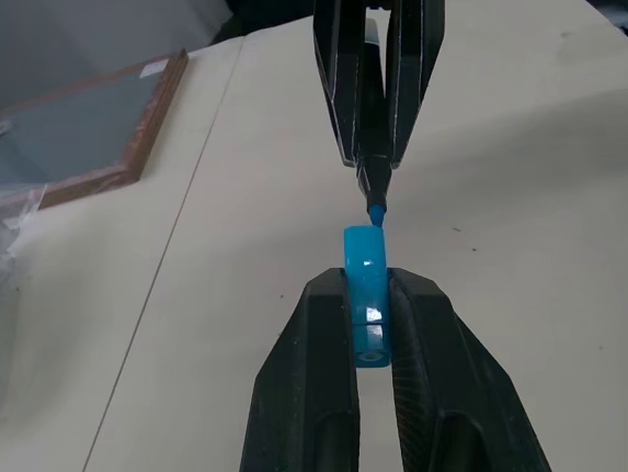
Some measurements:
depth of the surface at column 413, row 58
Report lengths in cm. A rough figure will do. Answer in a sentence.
The distance between the lens and the surface at column 413, row 58 is 12 cm.
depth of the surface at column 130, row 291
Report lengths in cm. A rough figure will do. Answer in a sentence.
The distance between the lens and the surface at column 130, row 291 is 30 cm.
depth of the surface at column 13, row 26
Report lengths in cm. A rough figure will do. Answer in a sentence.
The distance between the lens and the surface at column 13, row 26 is 83 cm.
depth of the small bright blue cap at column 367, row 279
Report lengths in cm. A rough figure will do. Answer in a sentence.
The distance between the lens and the small bright blue cap at column 367, row 279 is 10 cm.
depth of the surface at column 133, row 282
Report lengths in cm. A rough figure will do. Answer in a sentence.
The distance between the lens and the surface at column 133, row 282 is 31 cm.
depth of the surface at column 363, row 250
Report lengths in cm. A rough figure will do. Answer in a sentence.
The distance between the lens and the surface at column 363, row 250 is 10 cm.
